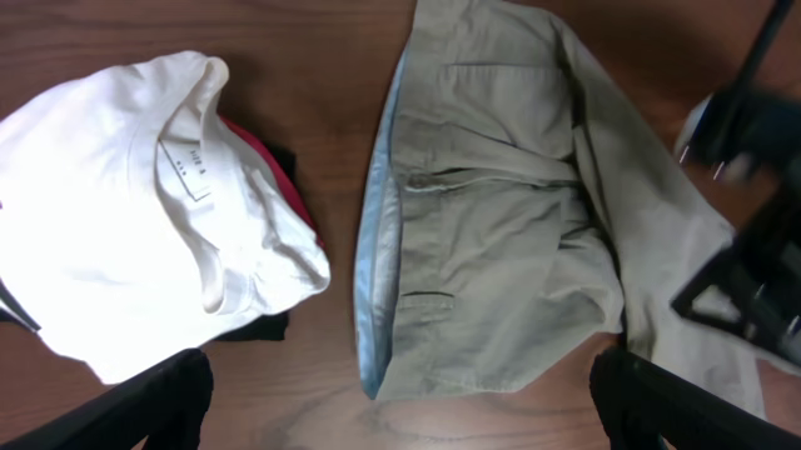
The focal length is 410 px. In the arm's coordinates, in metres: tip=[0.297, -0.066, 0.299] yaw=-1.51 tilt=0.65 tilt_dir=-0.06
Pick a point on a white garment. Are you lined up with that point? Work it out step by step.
White garment: pixel (159, 249)
Where the gripper would land if lowered straight down: (372, 319)
Offset right in the picture ≈ -0.142 m
Offset up in the picture ≈ 0.048 m
Picture right, in the arm's axes = (cos(yaw), sin(yaw)) = (cos(-1.51), sin(-1.51)) = (0.061, -0.998)
Picture up, in the arm's axes = (-sin(yaw), cos(yaw)) = (0.998, 0.061)
Move = offset right × picture right + offset up × picture up = -0.142 × (0.061, -0.998) + 0.048 × (0.998, 0.061) = (0.039, 0.145) m
Target = tip + move = (0.297, -0.066) + (0.039, 0.145) = (0.336, 0.079) m
Distance to move = √(0.039² + 0.145²) = 0.150 m
Lined up (within 0.02 m)? 0.150 ≥ 0.02, so no
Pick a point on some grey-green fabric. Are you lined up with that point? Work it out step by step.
Grey-green fabric: pixel (538, 175)
Where the gripper would land if lowered straight down: (372, 319)
Offset right in the picture ≈ 0.176 m
Offset up in the picture ≈ 0.153 m
Picture right, in the arm's axes = (cos(yaw), sin(yaw)) = (cos(-1.51), sin(-1.51)) = (0.061, -0.998)
Picture up, in the arm's axes = (-sin(yaw), cos(yaw)) = (0.998, 0.061)
Move = offset right × picture right + offset up × picture up = 0.176 × (0.061, -0.998) + 0.153 × (0.998, 0.061) = (0.163, -0.166) m
Target = tip + move = (0.297, -0.066) + (0.163, -0.166) = (0.460, -0.232) m
Distance to move = √(0.163² + (-0.166)²) = 0.233 m
Lined up (within 0.02 m)? 0.233 ≥ 0.02, so no
